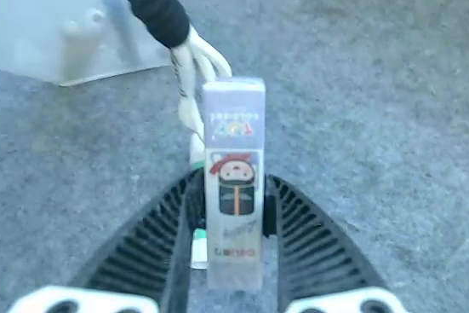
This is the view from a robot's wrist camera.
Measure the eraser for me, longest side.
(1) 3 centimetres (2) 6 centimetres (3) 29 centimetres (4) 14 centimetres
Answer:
2
